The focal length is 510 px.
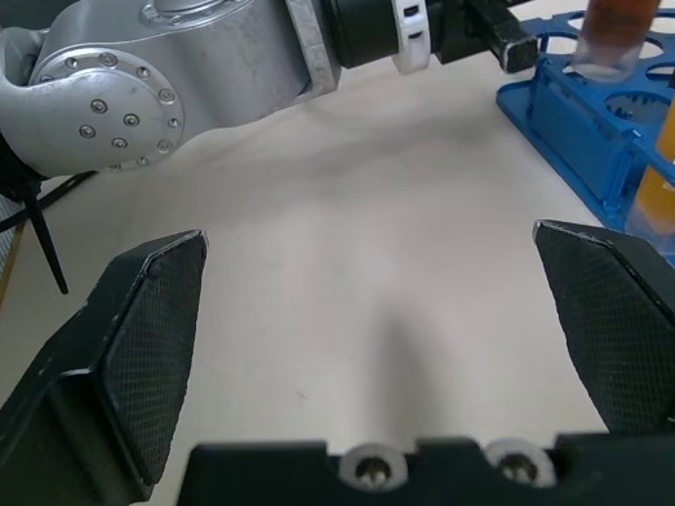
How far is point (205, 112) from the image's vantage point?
0.184 metres

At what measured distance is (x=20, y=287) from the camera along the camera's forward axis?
225 mm

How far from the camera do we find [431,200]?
242mm

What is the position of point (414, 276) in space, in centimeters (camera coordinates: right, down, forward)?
(3.1, 1.0, 20.8)

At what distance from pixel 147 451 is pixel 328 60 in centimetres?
14.6

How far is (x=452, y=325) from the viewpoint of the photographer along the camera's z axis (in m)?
0.189

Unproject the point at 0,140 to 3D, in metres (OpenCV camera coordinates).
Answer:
(-0.121, -0.041, 0.178)

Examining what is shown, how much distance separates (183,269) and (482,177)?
7.67 inches

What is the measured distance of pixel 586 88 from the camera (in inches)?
8.81

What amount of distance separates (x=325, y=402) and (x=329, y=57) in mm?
120

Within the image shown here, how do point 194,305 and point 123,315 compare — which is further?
point 194,305

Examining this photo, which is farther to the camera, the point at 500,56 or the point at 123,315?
the point at 500,56

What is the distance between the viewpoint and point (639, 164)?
0.204 m

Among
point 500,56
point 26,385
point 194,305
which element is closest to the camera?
point 26,385

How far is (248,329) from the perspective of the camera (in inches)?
7.65

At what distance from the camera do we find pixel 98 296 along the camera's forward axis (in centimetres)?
7.1

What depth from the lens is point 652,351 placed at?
0.225 ft

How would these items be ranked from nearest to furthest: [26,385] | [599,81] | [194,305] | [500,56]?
[26,385] → [194,305] → [500,56] → [599,81]

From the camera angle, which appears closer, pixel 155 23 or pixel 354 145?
pixel 155 23

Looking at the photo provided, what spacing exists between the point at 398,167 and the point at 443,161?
0.94 inches

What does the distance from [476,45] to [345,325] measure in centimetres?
11.8

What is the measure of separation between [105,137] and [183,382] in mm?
128

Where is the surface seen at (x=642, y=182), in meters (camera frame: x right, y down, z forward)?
(0.118, -0.027, 0.196)
